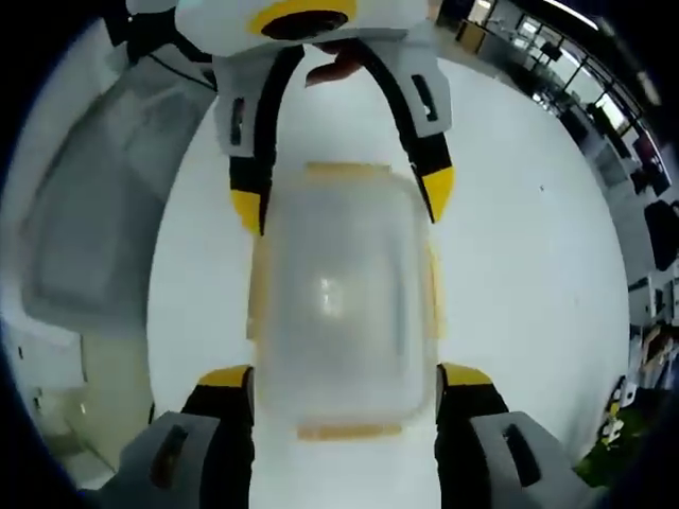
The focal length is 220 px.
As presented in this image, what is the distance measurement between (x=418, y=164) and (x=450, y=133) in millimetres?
274

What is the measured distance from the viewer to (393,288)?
0.204 meters

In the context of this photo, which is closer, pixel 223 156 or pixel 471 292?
pixel 471 292

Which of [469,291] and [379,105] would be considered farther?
[379,105]

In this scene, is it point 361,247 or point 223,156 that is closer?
point 361,247

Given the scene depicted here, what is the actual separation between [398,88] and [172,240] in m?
0.257

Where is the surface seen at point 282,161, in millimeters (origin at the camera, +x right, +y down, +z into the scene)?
(-70, -117, 239)

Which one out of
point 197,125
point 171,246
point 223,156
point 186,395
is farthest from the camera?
point 197,125

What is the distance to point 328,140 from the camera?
252 mm

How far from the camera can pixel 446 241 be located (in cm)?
22.5

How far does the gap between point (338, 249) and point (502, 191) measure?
26.1 cm

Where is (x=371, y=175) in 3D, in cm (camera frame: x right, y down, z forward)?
(3.3, -9.7, 23.9)

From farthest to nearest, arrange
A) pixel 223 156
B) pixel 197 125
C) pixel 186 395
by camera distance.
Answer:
pixel 197 125 > pixel 223 156 > pixel 186 395

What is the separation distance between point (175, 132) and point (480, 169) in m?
0.481

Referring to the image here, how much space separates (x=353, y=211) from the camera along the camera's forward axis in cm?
22.2

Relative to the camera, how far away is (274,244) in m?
0.205

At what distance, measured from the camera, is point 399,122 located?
90mm

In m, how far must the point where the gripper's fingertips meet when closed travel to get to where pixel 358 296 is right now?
0.076

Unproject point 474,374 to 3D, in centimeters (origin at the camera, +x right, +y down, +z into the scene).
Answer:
(6.1, 5.3, 8.1)

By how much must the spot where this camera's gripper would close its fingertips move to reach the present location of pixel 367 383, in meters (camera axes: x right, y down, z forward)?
(0.011, 0.054, 0.052)

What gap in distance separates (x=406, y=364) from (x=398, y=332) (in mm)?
32

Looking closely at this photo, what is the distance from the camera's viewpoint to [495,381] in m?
0.184

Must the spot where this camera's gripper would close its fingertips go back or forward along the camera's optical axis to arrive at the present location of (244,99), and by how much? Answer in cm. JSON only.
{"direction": "back", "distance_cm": 5.3}

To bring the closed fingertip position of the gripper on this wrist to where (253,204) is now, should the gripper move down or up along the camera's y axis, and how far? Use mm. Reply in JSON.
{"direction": "up", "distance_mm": 89}

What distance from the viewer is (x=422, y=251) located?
0.716 ft

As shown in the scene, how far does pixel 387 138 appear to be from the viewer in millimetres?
262

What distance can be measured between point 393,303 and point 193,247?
0.694ft
